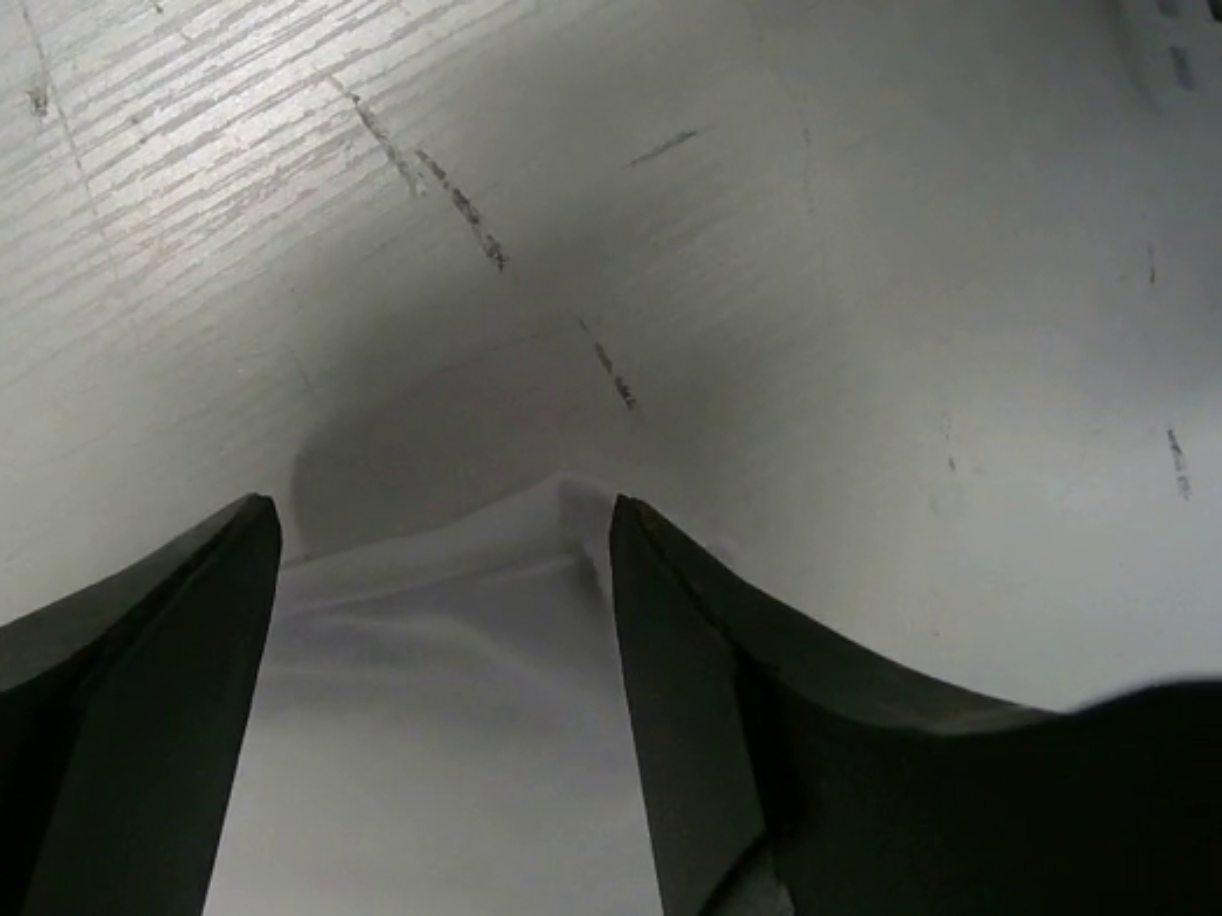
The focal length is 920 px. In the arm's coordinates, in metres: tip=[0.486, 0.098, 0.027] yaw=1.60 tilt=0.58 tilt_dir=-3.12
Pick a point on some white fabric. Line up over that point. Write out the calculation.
White fabric: at (438, 809)
Spot straight below the gripper: (446, 493)
Error right in the picture ≈ -0.002 m
Error up in the picture ≈ -0.069 m
Picture right, in the arm's axes = (cos(yaw), sin(yaw)) = (cos(1.60), sin(1.60)) = (-0.029, 1.000)
Picture up, in the arm's axes = (-sin(yaw), cos(yaw)) = (-1.000, -0.029)
Move = error right · picture right + error up · picture up = -0.002 · (-0.029, 1.000) + (-0.069) · (-1.000, -0.029) = (0.069, 0.000) m
Goal = tip + move = (0.486, 0.098) + (0.069, 0.000) = (0.555, 0.098) m
Distance to move = √(0.069² + 0.000²) = 0.069 m
Lined up before the move (within 0.02 m)? 0.069 ≥ 0.02, so no
